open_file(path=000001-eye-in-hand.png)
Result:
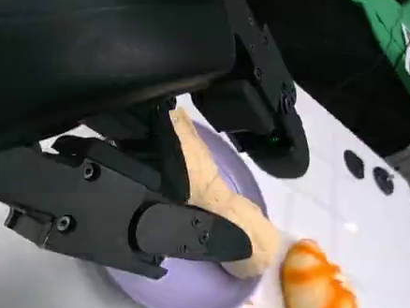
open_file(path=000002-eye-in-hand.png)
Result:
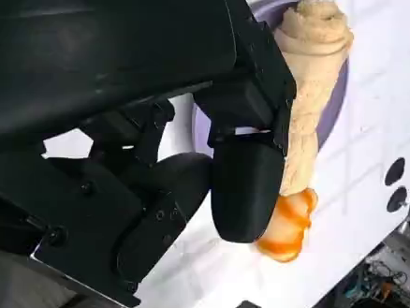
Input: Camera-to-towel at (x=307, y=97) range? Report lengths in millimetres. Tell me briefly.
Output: 315 mm from the camera.
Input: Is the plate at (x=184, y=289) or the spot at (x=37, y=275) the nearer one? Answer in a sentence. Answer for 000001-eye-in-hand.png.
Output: That's the spot at (x=37, y=275).
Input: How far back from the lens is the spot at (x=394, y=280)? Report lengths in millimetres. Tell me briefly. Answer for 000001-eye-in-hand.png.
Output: Somewhere near 529 mm.
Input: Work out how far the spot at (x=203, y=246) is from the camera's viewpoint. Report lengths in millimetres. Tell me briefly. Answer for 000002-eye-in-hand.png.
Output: Around 419 mm.
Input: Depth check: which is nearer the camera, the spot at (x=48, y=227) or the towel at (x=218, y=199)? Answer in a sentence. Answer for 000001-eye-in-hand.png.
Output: It's the spot at (x=48, y=227).
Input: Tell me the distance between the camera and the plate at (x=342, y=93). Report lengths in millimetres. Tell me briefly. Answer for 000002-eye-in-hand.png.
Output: Roughly 401 mm.
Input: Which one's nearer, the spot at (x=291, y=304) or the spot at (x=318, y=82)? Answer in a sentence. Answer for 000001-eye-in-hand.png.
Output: The spot at (x=291, y=304) is nearer the lens.
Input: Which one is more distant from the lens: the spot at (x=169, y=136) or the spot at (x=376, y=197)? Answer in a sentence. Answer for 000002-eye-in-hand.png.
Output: The spot at (x=376, y=197) is more distant.
